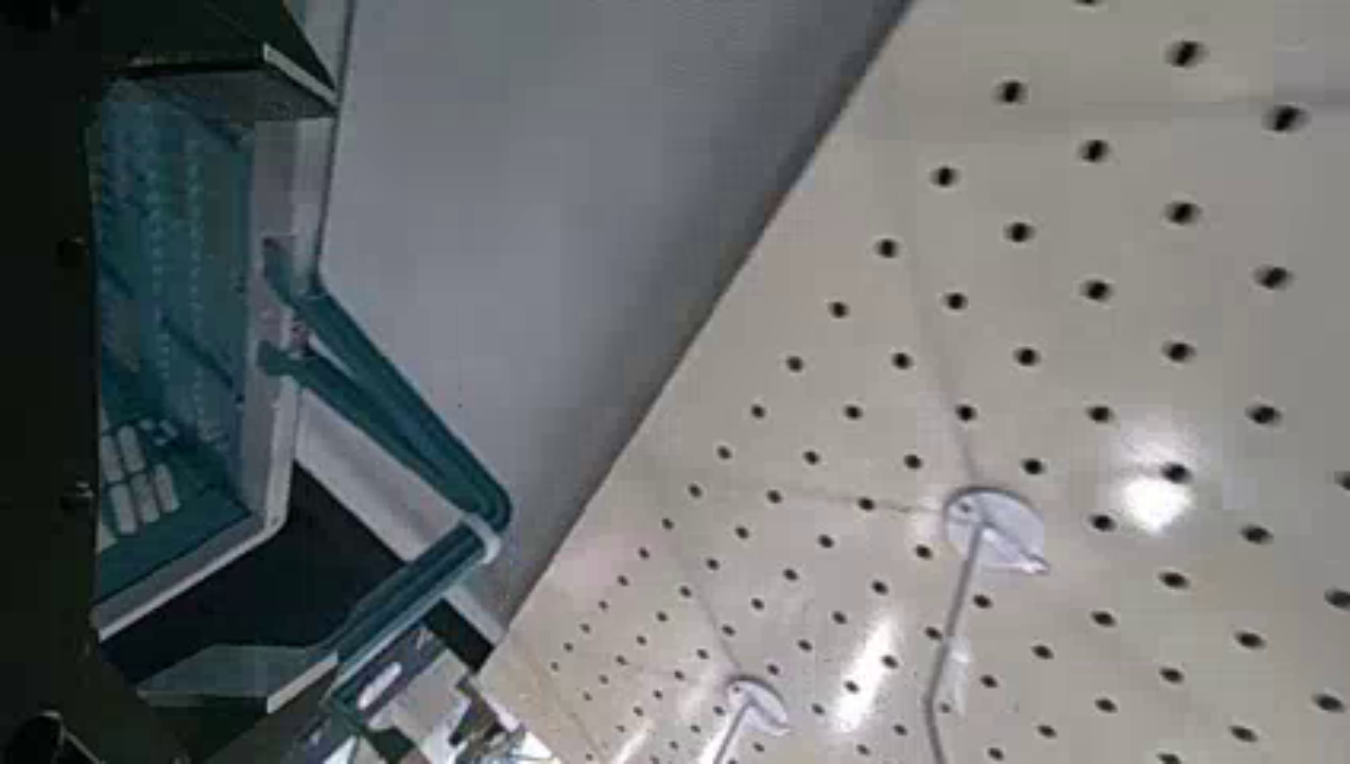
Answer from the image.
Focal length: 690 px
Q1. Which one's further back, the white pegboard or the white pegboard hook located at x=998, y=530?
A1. The white pegboard hook

